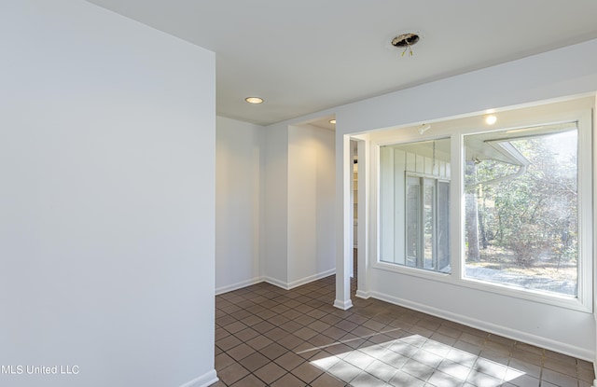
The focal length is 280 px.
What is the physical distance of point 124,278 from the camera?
5.36 feet

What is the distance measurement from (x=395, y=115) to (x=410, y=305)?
220 centimetres

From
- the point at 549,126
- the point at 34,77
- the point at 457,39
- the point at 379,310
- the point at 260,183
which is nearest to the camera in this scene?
the point at 34,77

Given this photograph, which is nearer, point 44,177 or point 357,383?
point 44,177

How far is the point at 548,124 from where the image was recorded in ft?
8.31

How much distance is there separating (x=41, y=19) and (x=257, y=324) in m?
2.85

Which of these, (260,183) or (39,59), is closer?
(39,59)

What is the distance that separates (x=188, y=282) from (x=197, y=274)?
0.07 meters

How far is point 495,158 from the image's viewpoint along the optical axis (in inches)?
115

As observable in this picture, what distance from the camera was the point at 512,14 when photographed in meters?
1.59

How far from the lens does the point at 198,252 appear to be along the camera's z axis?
199cm

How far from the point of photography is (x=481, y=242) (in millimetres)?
2996

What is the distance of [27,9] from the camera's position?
134 cm

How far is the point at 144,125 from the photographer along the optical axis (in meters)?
1.72

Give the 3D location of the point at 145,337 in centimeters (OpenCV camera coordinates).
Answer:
(-93, 87, 171)

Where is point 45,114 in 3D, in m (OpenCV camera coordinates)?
(-1.24, -0.39, 1.38)

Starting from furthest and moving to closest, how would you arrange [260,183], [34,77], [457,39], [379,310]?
1. [260,183]
2. [379,310]
3. [457,39]
4. [34,77]

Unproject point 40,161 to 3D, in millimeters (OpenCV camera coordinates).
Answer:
(-1256, -154, 1373)

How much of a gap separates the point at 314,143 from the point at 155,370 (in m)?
3.51

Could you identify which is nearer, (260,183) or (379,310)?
(379,310)

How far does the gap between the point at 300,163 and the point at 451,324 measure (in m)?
2.73

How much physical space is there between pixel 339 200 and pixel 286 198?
97 cm

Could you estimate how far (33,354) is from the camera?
134cm
